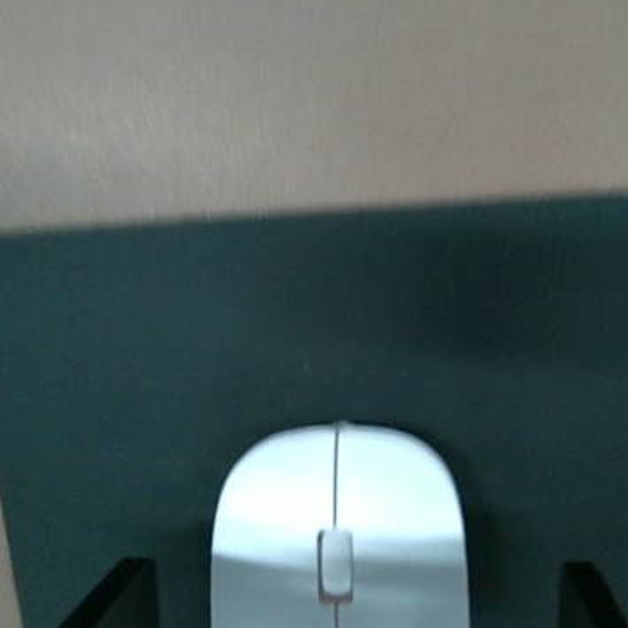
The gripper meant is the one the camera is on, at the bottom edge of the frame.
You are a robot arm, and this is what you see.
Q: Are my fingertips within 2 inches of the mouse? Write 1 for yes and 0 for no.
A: 1
